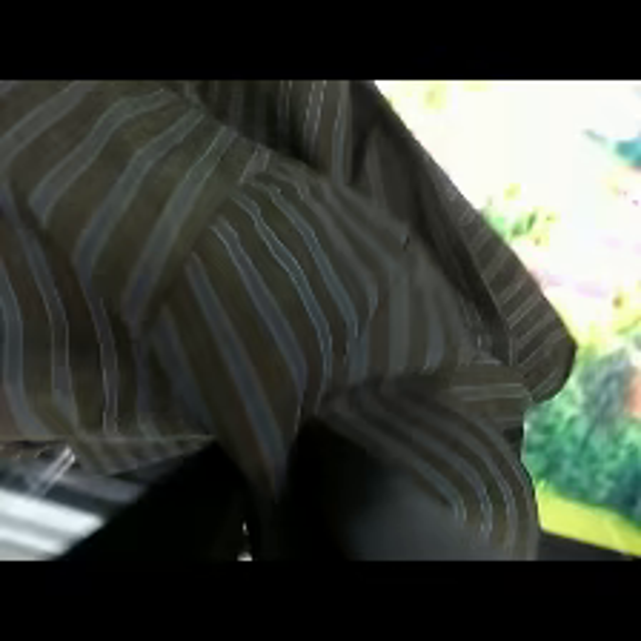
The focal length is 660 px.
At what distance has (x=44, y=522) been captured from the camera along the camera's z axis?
36.3 centimetres
